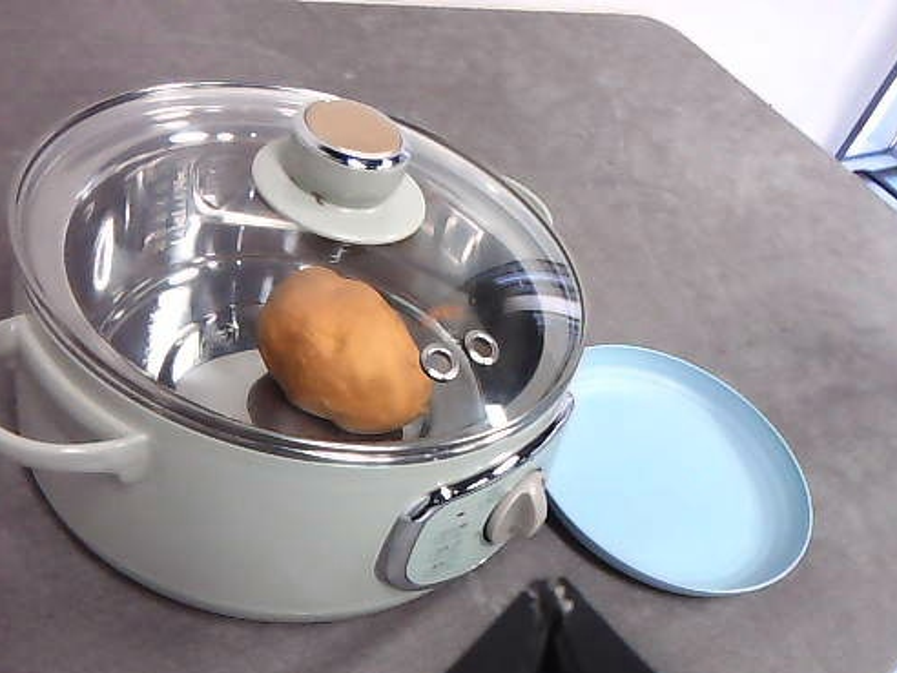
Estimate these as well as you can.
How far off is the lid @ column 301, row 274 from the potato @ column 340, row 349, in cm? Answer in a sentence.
distance from the potato @ column 340, row 349 to the lid @ column 301, row 274 is roughly 5.7cm
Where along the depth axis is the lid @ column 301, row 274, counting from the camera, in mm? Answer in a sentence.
The lid @ column 301, row 274 lies at roughly 408mm from the camera.
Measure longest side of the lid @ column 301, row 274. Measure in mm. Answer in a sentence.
Taking its longest dimension, the lid @ column 301, row 274 measures about 238mm.
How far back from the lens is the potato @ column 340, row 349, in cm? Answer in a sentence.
The estimated depth of the potato @ column 340, row 349 from the camera is 37.8cm.
